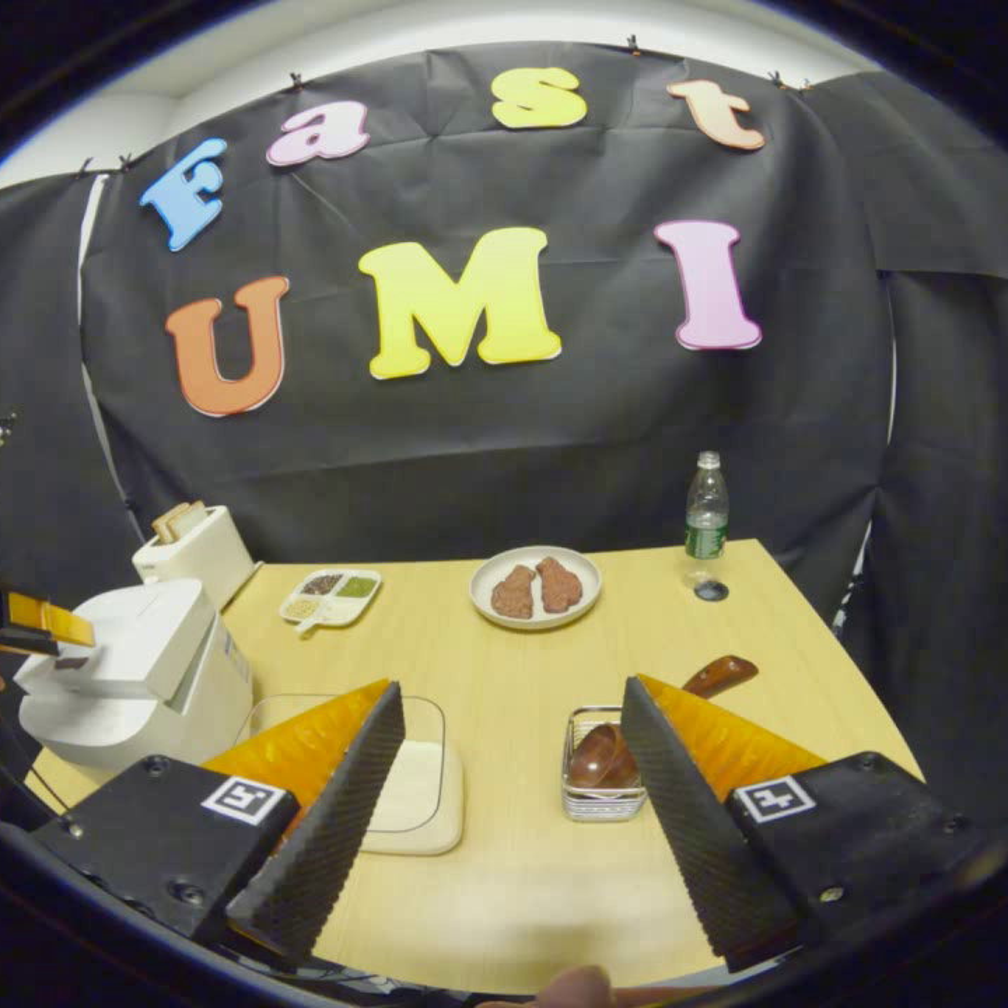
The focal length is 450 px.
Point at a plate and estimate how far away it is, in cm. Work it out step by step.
Pixel: (527, 555)
Edges: (469, 588), (601, 588)
Size in the image = 601 − 469 = 132 px
Real size ≈ 20.3 cm
Depth = focal length × real size / size in the image = 450 × 20.3 / 132 = 69.2 cm
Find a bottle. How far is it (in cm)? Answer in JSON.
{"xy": [707, 499], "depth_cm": 57.8}
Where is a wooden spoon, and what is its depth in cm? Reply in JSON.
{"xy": [601, 765], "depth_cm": 29.7}
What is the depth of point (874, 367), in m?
0.683
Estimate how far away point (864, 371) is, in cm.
69.3
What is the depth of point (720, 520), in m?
0.578
